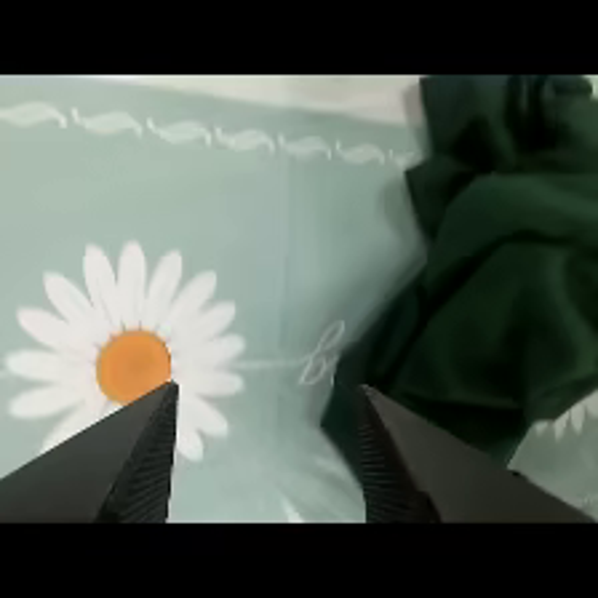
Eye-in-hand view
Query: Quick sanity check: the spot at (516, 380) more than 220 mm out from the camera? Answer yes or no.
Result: Yes
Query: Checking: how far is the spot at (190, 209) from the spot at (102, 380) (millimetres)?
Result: 95 mm
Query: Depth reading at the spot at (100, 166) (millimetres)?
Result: 300 mm
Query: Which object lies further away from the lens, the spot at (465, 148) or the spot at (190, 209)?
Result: The spot at (465, 148)
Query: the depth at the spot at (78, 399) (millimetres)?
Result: 311 mm
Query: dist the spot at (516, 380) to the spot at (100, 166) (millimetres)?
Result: 230 mm
